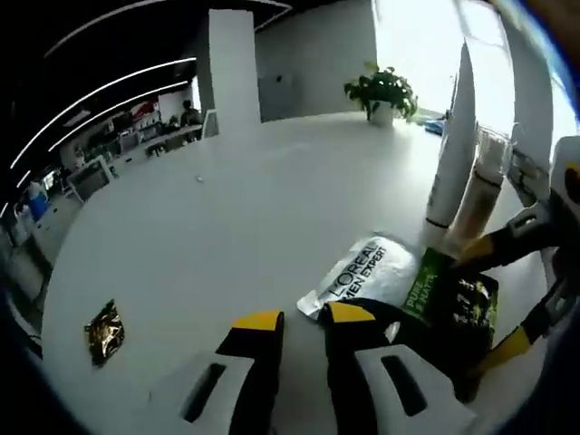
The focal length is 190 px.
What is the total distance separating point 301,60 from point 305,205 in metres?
3.183

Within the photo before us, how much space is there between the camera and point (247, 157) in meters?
0.432

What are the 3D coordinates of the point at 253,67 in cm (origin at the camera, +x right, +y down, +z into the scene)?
(-61.5, -224.8, 218.7)

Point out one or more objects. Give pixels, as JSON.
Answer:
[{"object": "small brown-gold packet", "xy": [103, 330]}]

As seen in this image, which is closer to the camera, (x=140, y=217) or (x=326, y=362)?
(x=326, y=362)

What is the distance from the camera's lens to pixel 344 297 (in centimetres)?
12.7

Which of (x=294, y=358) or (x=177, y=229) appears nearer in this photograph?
(x=294, y=358)

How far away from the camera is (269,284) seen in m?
0.146

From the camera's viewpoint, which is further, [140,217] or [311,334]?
[140,217]

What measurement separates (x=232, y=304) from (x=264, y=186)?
196 millimetres

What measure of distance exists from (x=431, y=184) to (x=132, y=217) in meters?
0.535

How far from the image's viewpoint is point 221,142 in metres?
0.651

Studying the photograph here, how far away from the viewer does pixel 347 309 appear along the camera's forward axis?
0.298ft

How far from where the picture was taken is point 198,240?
196mm

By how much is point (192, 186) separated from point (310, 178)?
221mm

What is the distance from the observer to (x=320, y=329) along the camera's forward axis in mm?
111

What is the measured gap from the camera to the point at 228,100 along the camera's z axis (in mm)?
2214

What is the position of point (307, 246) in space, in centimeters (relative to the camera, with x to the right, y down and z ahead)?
(1.3, 2.7, 17.8)
